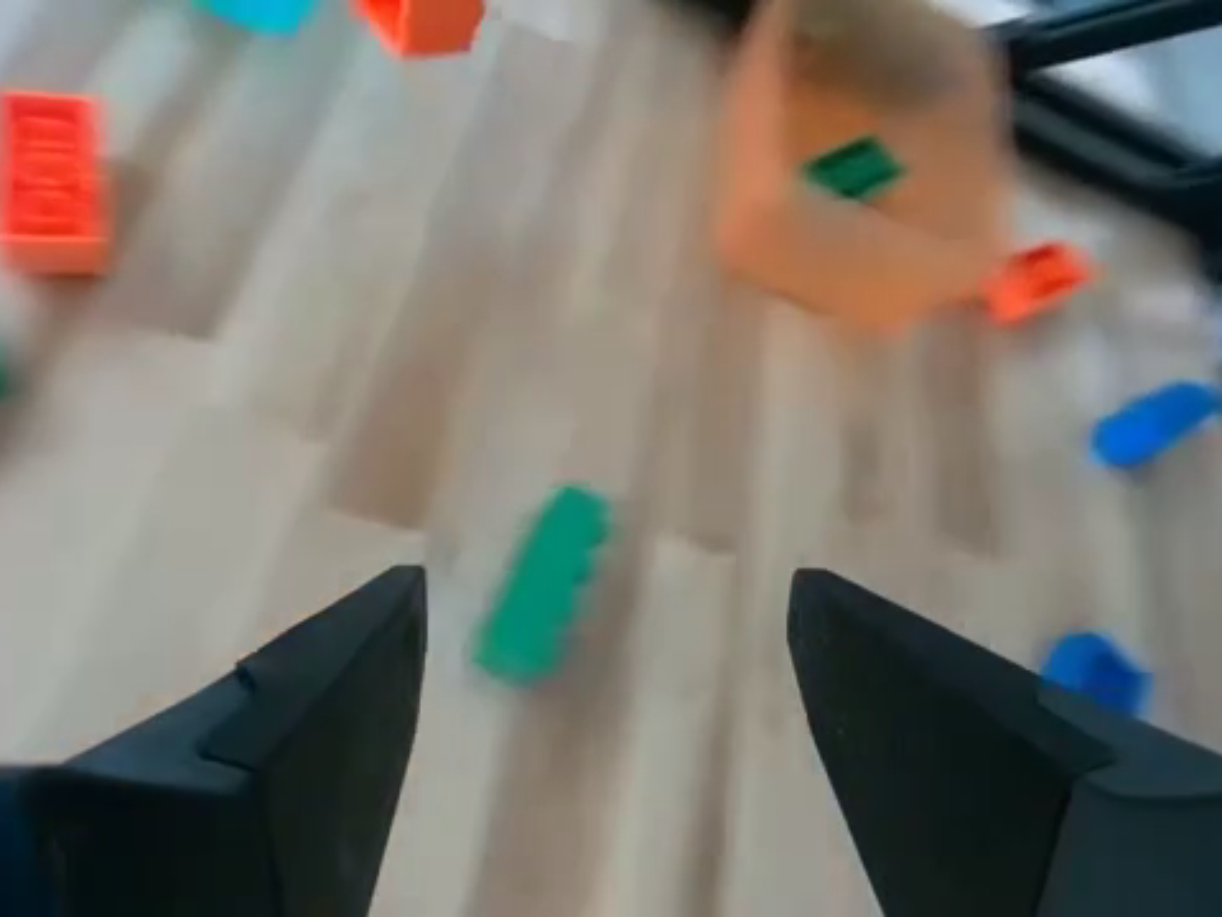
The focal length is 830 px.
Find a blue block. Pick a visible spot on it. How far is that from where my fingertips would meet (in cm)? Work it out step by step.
Where the fingertips would meet: pixel (624, 611), depth ≈ 11.0 cm
Blue block: pixel (1144, 429), depth ≈ 42.7 cm
Forward = object depth - fingertip depth = 42.7 - 11.0 = 31.7 cm
Right of the fingertips ≈ 30.2 cm
Down from the fingertips ≈ -3.9 cm
Straight-line distance = √(forward² + right² + down²) = √(31.7² + 30.2² + (-3.9)²) = 44.0 cm
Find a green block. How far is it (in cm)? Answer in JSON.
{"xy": [856, 169], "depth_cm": 43.7}
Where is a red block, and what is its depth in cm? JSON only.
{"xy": [52, 212], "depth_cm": 28.2}
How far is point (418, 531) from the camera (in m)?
0.300
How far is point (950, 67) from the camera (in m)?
0.479
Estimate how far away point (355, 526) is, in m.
0.293
